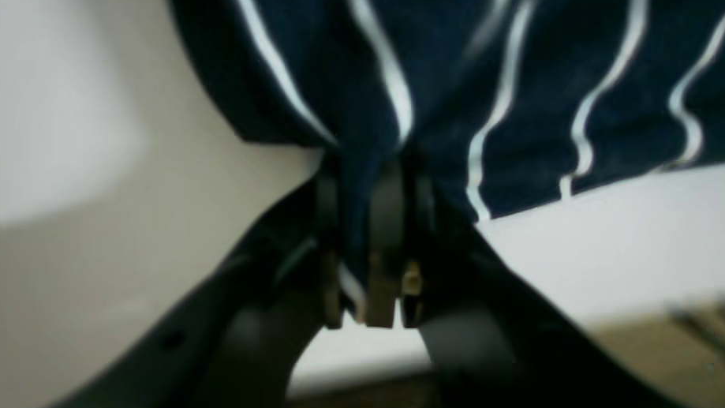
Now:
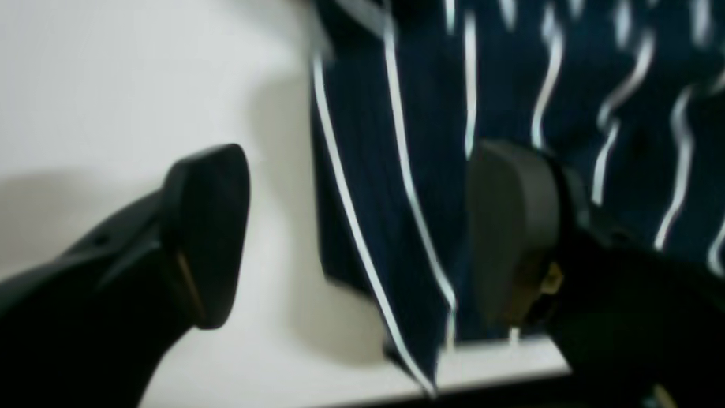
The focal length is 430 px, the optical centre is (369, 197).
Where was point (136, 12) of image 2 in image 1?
out of view
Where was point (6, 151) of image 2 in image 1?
out of view
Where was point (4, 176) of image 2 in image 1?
out of view
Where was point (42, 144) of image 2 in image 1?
out of view
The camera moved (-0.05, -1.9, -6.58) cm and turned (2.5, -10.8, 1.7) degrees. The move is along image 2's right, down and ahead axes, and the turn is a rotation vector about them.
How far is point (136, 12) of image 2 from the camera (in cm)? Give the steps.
Same point in image 1: out of view, so can't triangulate
Estimated depth ≈ 17.4 cm
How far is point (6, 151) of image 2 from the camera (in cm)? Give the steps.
Same point in image 1: out of view, so can't triangulate
Estimated depth ≈ 20.1 cm
